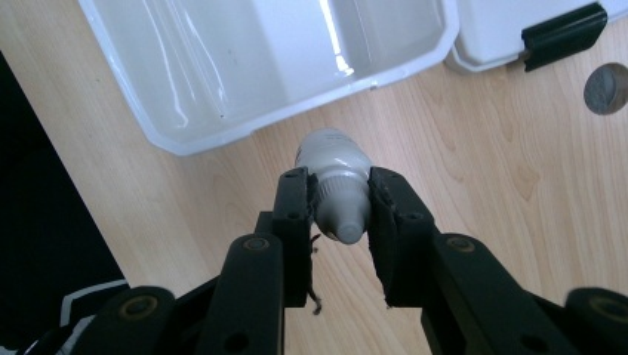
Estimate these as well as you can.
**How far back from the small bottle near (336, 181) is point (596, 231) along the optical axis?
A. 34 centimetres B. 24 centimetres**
B

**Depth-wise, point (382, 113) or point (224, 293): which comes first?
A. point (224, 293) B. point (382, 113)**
A

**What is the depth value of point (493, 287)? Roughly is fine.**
6 centimetres.

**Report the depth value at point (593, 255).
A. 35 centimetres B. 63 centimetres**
A

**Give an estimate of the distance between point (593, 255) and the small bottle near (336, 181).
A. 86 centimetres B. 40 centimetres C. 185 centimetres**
B

